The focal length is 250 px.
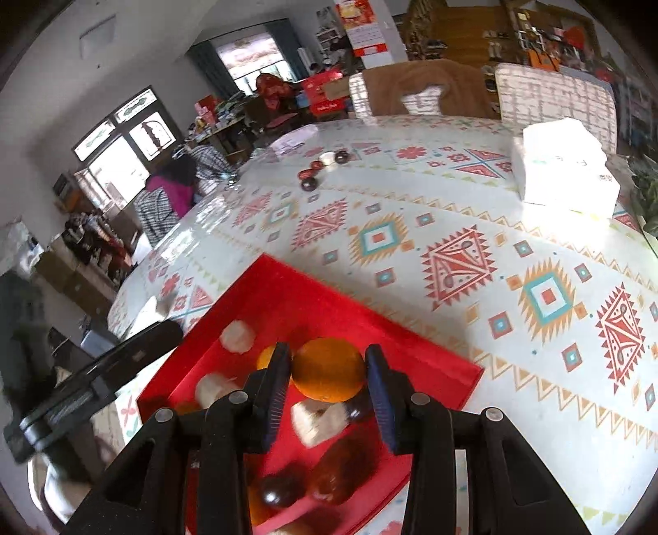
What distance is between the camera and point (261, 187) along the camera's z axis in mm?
494

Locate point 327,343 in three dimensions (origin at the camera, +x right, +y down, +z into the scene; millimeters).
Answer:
(1, 27, 112)

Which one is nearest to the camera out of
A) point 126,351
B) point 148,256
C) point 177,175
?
point 126,351

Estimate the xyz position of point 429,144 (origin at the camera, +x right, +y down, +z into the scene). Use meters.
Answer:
(0.183, -0.243, 0.364)

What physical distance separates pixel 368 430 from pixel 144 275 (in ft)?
1.942

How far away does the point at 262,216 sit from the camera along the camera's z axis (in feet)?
1.318

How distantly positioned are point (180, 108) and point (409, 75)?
5102mm

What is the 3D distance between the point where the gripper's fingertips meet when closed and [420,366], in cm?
7.8

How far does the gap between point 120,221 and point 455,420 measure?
4.913m

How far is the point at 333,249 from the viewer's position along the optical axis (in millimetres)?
282

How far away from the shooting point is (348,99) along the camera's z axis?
2.018 meters

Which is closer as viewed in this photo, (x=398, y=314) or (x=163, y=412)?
(x=163, y=412)

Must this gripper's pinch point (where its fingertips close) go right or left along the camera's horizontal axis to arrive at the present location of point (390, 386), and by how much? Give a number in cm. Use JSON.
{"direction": "right", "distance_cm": 2.3}

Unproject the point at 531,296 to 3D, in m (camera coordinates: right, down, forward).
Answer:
(0.171, 0.010, 0.156)

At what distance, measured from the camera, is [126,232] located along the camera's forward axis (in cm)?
328.9

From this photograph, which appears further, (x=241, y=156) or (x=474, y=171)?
(x=241, y=156)

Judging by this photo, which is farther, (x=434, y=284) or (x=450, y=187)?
(x=450, y=187)

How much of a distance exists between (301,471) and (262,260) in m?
0.207

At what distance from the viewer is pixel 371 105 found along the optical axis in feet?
2.271

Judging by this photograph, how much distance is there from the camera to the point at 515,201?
0.220 metres

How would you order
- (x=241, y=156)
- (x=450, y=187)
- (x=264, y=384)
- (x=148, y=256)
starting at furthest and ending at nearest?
(x=241, y=156), (x=148, y=256), (x=450, y=187), (x=264, y=384)

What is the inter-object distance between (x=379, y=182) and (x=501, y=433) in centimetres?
34.1

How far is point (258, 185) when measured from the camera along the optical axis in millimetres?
510

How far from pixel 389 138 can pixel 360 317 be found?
0.411 metres

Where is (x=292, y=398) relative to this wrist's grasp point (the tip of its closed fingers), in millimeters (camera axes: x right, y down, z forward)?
(-27, 54, 57)

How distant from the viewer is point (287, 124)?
2.787 m

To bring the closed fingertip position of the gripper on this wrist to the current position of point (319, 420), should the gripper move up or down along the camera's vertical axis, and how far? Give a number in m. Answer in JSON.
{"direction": "down", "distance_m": 0.046}
